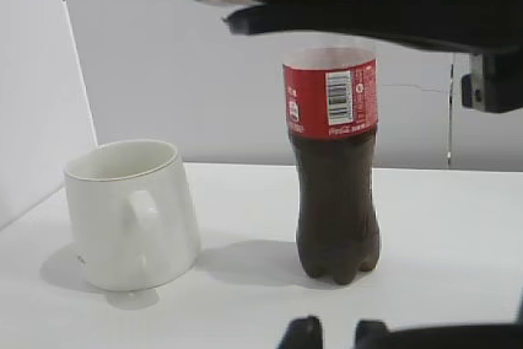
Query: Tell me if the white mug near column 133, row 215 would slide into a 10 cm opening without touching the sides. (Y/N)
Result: Y.
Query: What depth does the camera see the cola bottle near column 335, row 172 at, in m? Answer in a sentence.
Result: The estimated depth of the cola bottle near column 335, row 172 from the camera is 0.402 m.
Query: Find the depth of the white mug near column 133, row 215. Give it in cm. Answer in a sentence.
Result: The range from the camera to the white mug near column 133, row 215 is 41.0 cm.
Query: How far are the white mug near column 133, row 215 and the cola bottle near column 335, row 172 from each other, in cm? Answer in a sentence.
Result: Measured point to point, the white mug near column 133, row 215 and the cola bottle near column 335, row 172 are 14.0 cm apart.
